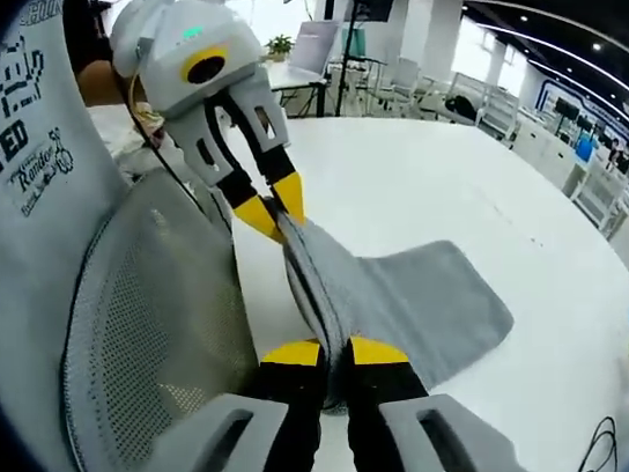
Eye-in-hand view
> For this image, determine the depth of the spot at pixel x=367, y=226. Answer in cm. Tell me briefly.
Roughly 40.5 cm.
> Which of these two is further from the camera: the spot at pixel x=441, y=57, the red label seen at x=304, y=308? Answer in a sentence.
I don't see any red label in this image.
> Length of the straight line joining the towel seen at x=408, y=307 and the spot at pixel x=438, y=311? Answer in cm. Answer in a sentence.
It comes to 4.5 cm.
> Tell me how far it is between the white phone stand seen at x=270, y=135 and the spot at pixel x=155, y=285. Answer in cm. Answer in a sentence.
I don't see any white phone stand in this image.
